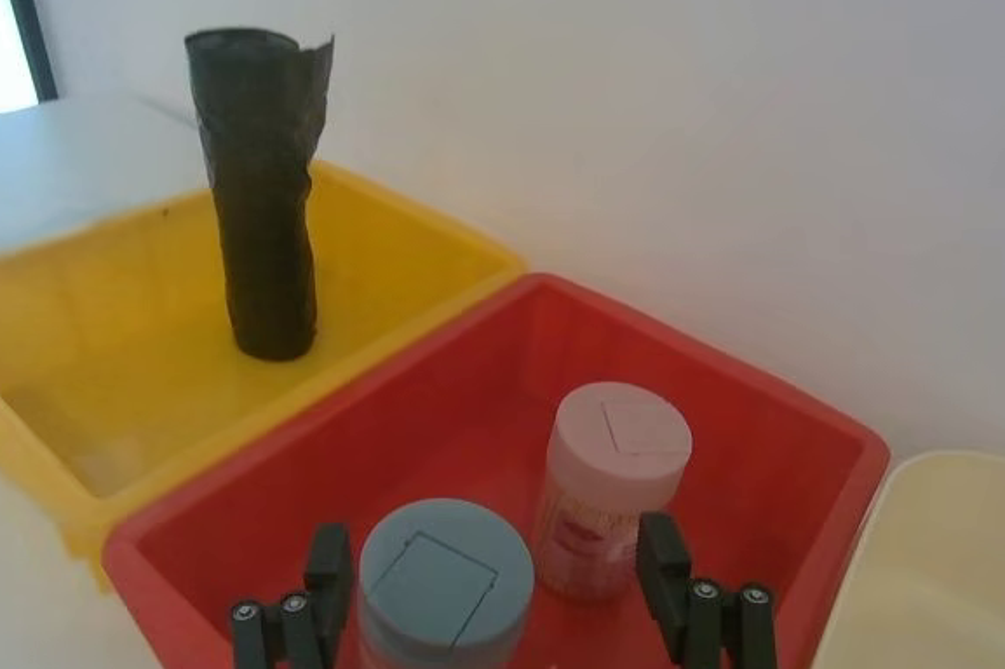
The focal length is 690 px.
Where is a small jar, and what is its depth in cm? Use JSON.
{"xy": [619, 452], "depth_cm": 24.0}
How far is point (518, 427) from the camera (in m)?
0.361
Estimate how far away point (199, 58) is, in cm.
28.2
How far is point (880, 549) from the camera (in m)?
0.295
